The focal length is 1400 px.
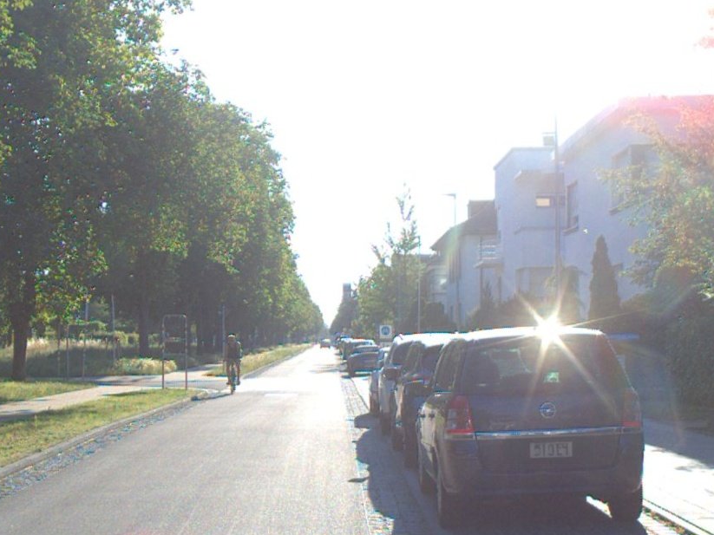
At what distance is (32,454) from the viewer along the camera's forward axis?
62.1 feet

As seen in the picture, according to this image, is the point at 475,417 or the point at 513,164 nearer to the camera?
the point at 475,417

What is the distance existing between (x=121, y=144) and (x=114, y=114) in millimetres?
1121

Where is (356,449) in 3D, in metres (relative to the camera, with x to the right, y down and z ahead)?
(-0.01, 2.54, 20.44)

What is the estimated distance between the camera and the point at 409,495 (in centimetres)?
1471

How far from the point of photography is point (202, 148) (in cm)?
4148

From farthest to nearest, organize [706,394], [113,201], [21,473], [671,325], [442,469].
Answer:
1. [113,201]
2. [671,325]
3. [706,394]
4. [21,473]
5. [442,469]

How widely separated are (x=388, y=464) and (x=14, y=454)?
5.20 metres

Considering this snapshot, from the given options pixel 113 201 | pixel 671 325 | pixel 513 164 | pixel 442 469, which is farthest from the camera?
pixel 513 164

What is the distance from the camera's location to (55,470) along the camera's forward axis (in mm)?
17791

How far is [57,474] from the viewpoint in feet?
56.2

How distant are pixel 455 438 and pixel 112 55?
101 feet

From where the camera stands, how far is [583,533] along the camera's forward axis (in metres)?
11.3

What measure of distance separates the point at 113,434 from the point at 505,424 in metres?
14.0

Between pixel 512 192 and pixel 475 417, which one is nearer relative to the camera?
pixel 475 417

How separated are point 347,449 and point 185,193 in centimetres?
2101

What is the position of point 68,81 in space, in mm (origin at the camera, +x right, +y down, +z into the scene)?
(-6841, -4188, 33111)

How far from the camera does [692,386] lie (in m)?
26.3

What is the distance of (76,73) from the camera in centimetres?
3398

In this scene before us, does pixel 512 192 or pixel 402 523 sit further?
pixel 512 192

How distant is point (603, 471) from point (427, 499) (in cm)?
313

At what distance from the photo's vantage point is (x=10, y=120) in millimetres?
31153

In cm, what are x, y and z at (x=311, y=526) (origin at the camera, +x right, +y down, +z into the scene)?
(-40, 214, 1205)
